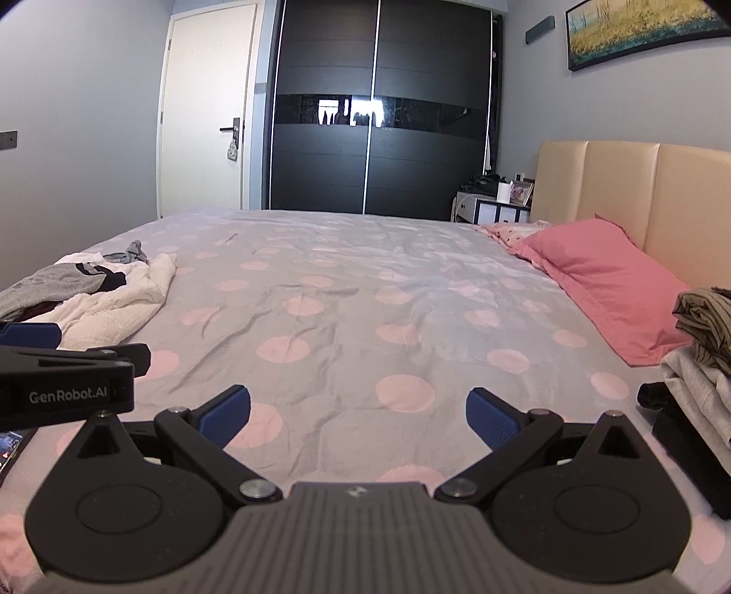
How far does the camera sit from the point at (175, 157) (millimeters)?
Around 2261 mm.
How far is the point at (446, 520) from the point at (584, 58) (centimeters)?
Looks like 188.9 cm.
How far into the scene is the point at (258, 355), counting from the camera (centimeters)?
43.6 cm, roughly.
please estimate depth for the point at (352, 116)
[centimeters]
Depth: 223.2 cm.
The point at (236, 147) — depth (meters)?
Estimated at 2.242 m.
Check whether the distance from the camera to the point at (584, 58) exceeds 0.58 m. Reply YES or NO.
YES
